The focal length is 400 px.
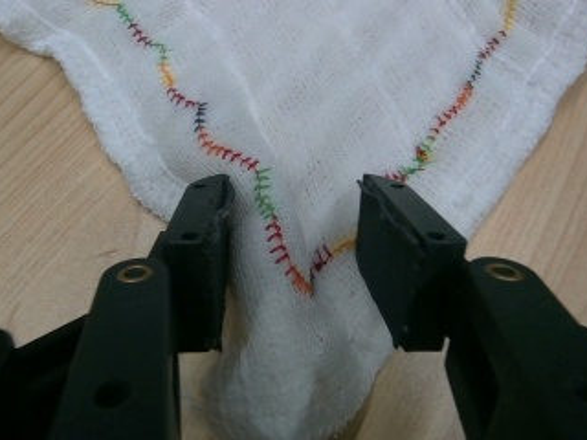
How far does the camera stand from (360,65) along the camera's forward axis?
0.13 m

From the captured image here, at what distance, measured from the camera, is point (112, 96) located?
120mm

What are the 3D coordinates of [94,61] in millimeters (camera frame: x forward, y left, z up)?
(126, 65, 52)

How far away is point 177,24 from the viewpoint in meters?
0.13

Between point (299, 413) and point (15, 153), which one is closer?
point (299, 413)

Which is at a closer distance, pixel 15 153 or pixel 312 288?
pixel 312 288

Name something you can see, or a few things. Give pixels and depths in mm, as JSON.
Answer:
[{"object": "white cloth", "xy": [320, 90], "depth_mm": 123}]

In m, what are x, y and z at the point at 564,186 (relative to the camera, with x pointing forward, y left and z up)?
(0.123, -0.080, 0.010)

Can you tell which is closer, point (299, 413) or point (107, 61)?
point (299, 413)

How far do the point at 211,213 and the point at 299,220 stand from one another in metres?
0.03

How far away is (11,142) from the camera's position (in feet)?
0.40

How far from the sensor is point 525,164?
0.412 feet

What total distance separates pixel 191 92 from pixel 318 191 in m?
0.05

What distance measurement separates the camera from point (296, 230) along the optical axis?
0.10 meters

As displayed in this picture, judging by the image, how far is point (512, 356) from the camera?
0.06m

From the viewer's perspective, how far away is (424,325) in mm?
78

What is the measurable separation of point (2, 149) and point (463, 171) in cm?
13.9

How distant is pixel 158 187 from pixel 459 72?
3.93 inches
